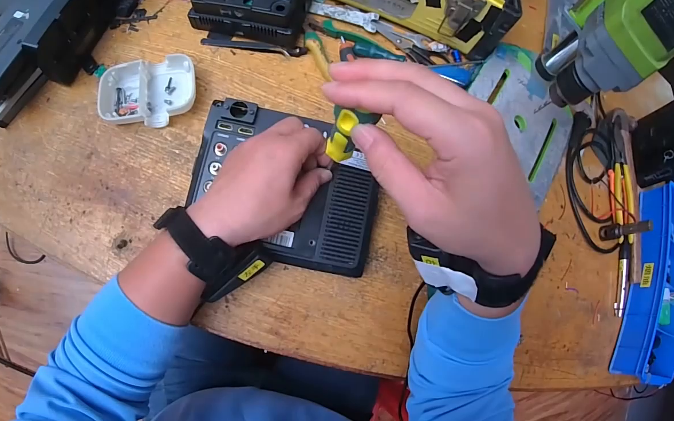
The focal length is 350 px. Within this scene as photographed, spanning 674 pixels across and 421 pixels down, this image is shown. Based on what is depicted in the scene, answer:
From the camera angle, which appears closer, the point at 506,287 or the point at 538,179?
the point at 506,287

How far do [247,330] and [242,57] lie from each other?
0.321 m

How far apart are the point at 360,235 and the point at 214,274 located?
6.06 inches

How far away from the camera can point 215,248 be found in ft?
0.810

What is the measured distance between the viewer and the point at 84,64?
349 mm

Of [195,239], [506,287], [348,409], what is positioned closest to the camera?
[506,287]

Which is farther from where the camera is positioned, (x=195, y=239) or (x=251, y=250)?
(x=251, y=250)

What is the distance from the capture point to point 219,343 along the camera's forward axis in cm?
50.3

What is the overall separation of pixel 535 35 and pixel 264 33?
1.639 ft

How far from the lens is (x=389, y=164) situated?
0.644 feet

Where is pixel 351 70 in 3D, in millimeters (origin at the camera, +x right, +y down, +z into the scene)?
(10, -81, 194)

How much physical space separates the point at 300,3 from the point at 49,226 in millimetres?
415

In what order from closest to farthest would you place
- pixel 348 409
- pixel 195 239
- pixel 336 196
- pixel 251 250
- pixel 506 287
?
1. pixel 506 287
2. pixel 195 239
3. pixel 251 250
4. pixel 336 196
5. pixel 348 409

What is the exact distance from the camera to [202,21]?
0.370 m

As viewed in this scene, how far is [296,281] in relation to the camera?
14.45 inches

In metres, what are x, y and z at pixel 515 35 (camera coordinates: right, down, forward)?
(0.330, -0.292, 0.508)

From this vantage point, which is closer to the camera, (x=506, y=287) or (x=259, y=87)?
(x=506, y=287)

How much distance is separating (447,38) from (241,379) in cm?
61.0

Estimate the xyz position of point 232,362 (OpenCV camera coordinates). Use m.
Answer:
(-0.160, 0.252, 0.516)

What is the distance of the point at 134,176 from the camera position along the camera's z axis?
0.347 meters

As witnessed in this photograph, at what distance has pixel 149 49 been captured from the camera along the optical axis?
1.226 feet

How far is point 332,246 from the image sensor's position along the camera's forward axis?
1.133ft

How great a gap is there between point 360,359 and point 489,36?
1.392ft
